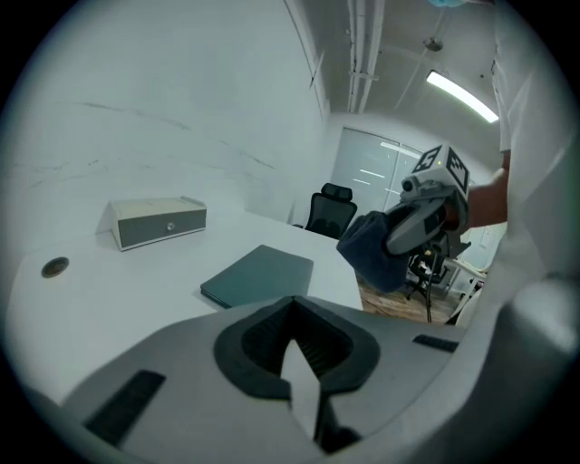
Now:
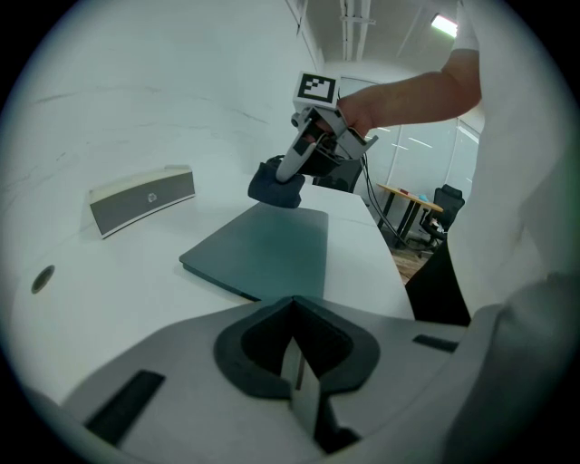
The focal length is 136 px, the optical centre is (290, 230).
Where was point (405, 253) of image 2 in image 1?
[393, 295]
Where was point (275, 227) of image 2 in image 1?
[271, 270]
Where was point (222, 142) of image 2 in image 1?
[233, 183]
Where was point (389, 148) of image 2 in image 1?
[381, 192]
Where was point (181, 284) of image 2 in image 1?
[200, 304]
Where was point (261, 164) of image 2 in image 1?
moved
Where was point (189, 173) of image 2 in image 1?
[204, 210]
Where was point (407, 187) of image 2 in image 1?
hidden
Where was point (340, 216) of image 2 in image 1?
[324, 263]
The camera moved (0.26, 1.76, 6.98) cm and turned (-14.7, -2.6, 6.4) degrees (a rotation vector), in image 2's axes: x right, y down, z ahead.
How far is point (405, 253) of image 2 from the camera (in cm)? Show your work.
In image 1: (393, 295)
Lens distortion: too large to triangulate
Depth ~ 157.1 cm
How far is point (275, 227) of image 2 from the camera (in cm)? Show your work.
In image 1: (271, 270)
Lens distortion: small
Corrected for the turn = (271, 270) rotated by (14.7, 2.6, -6.4) degrees = (280, 235)
Shift in y = 235 - 227 = 8 px, too small to triangulate
Depth ~ 19.9 cm
